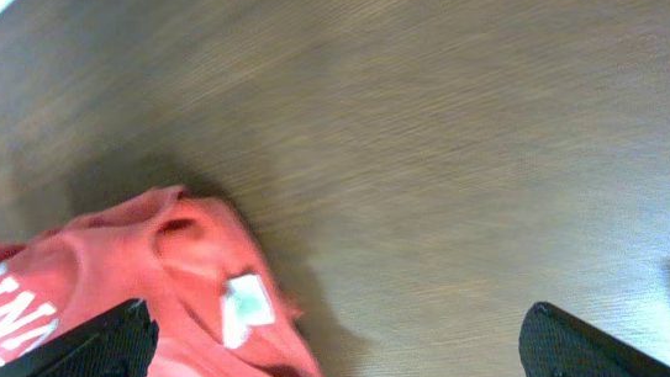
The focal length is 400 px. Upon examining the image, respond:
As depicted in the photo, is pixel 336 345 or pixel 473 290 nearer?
pixel 473 290

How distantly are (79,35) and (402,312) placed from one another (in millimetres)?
325

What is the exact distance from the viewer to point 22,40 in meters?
0.339

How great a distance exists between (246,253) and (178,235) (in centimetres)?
4.4

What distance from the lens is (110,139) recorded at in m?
0.326

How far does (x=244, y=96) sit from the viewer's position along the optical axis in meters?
0.271

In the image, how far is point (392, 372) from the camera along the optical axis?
0.899 ft

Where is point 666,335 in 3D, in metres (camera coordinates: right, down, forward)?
(0.174, 0.077, 0.209)

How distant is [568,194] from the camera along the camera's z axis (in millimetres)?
212

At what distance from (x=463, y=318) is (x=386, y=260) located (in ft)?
0.190

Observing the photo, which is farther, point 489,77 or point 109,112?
point 109,112

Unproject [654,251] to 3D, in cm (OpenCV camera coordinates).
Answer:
(16.3, 3.3, 20.3)

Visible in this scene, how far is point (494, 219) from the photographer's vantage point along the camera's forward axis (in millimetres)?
229

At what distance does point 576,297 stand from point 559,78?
12.0cm

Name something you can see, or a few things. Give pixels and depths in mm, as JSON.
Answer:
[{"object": "T-shirt", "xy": [157, 287], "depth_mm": 255}]

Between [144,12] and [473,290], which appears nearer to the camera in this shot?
[473,290]

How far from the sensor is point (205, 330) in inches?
10.29

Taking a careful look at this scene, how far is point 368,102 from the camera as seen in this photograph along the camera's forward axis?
24.1 cm
